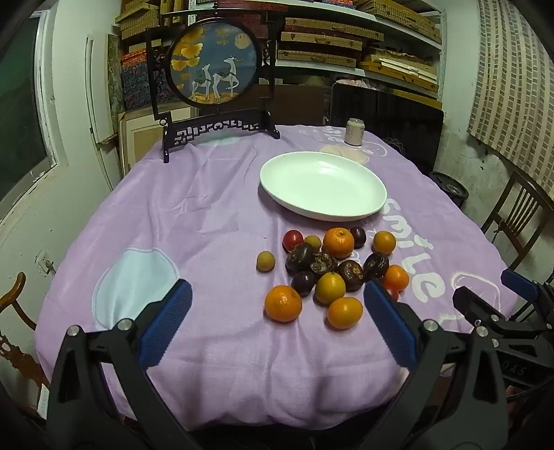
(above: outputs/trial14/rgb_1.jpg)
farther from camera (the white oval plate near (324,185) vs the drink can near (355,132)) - the drink can
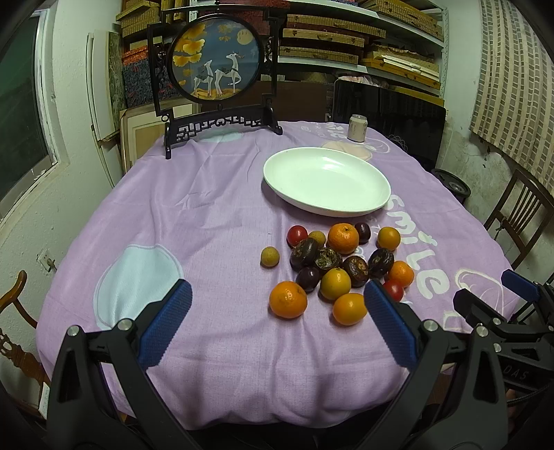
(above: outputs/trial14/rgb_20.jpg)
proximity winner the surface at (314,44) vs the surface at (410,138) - the surface at (314,44)
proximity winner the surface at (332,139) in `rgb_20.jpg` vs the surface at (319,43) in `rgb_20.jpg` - the surface at (332,139) in `rgb_20.jpg`
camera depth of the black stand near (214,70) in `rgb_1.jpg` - 19.9 inches
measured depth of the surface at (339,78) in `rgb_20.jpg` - 43.8 inches
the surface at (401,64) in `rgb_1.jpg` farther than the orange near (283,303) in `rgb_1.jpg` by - 32.1 inches
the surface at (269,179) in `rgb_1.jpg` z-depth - 16.5 inches
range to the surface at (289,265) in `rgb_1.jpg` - 10.3 inches
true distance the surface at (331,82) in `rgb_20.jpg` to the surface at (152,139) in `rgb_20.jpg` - 50.7 inches
